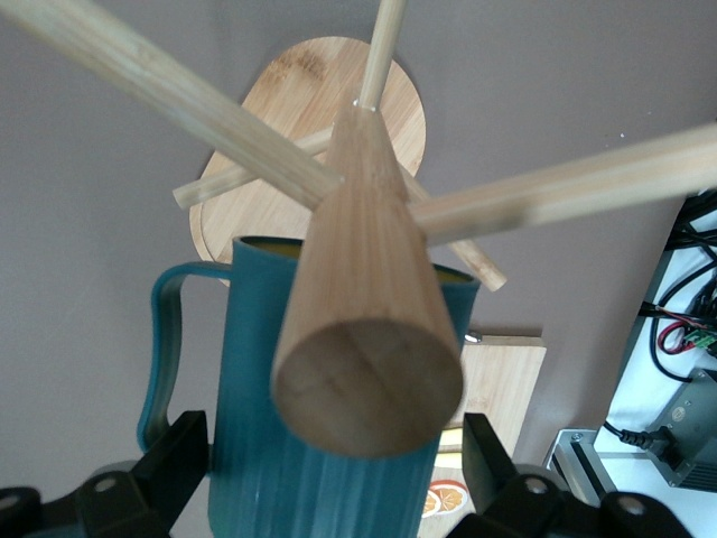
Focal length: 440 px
the cup at pixel [325, 471] camera depth: 4.2 in
farther target (the spot at [661, 441], the spot at [676, 293]): the spot at [661, 441]
camera-nearest of the spot at [674, 230] and the spot at [21, 417]: the spot at [674, 230]
depth of the spot at [92, 350]: 16.1 in
the spot at [542, 275] camera depth: 14.9 in
